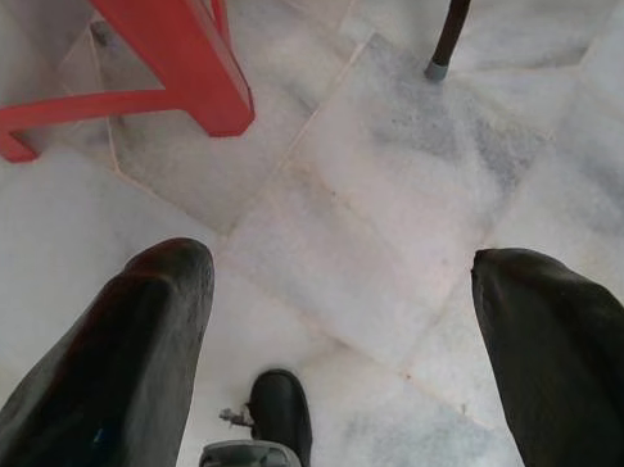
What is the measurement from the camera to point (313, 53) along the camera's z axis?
0.686 m

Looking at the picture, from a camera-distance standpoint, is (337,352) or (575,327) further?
(337,352)

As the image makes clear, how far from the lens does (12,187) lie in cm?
67.6

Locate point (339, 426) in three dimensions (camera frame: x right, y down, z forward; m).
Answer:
(0.034, 0.240, 0.644)

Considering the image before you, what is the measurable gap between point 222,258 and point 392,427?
0.301 metres

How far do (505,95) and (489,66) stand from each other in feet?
0.148

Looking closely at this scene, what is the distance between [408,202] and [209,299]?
0.584 meters

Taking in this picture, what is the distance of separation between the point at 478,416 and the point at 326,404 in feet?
0.620

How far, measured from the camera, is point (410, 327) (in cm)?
65.3

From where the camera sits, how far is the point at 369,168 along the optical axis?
2.207ft

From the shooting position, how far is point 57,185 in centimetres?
67.5

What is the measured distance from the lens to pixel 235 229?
666 millimetres

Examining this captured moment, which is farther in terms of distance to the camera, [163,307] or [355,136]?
[355,136]

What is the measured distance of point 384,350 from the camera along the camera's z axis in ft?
2.136

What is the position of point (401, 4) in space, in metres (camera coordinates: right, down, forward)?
(0.120, -0.310, 0.693)

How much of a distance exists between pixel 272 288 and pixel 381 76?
1.031 feet

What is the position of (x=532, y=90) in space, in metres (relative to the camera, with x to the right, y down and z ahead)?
(0.293, -0.191, 0.685)

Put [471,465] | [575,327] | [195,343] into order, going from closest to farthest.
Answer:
[575,327] < [195,343] < [471,465]

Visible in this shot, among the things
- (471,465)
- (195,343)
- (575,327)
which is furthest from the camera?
(471,465)

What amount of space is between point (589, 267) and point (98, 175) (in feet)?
2.136

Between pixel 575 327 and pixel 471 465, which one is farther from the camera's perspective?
pixel 471 465

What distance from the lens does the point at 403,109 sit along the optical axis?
68.0 centimetres

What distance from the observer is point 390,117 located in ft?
2.227
